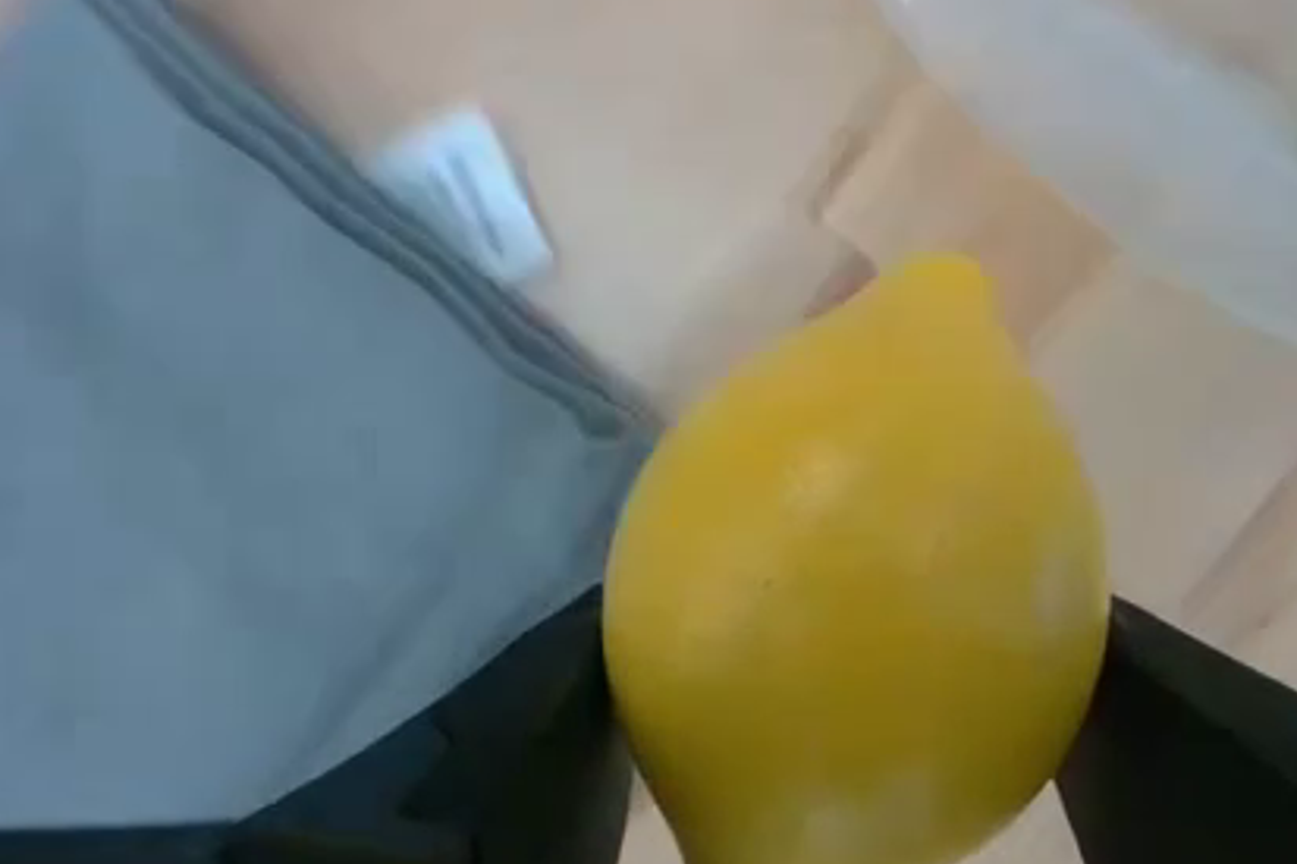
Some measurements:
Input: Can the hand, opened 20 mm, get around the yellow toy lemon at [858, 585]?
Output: No
